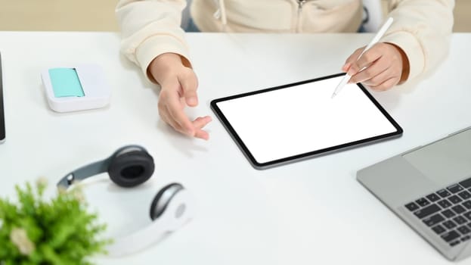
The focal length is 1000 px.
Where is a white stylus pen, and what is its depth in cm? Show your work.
Location: (364, 50)
Opposite edges: (332, 98), (391, 17)
Size in pixels = sqrt((391 - 332)^2 + (98 - 17)^2) = 100 px
Actual size ≈ 14.0 cm
Depth = focal length * actual size / size in pixels = 1000 * 14.0 / 100 = 140.0 cm
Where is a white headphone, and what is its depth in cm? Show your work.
Location: (133, 176)
Opposite edges: (100, 160), (177, 229)
Size in pixels = sqrt((177 - 100)^2 + (229 - 160)^2) = 103 px
Actual size ≈ 12.2 cm
Depth = focal length * actual size / size in pixels = 1000 * 12.2 / 103 = 118.4 cm
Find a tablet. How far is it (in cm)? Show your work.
Location: (303, 120)
Opposite edges: (223, 123), (391, 117)
Size in pixels = sqrt((391 - 223)^2 + (123 - 117)^2) = 168 px
Actual size ≈ 23.4 cm
Depth = focal length * actual size / size in pixels = 1000 * 23.4 / 168 = 139.3 cm
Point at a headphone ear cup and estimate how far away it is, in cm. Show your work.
Location: (131, 168)
Opposite edges: (109, 174), (153, 161)
Size in pixels = sqrt((153 - 109)^2 + (174 - 161)^2) = 46 px
Actual size ≈ 5.6 cm
Depth = focal length * actual size / size in pixels = 1000 * 5.6 / 46 = 121.7 cm
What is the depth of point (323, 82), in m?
1.480
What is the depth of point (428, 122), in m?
1.427
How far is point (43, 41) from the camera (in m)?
1.515
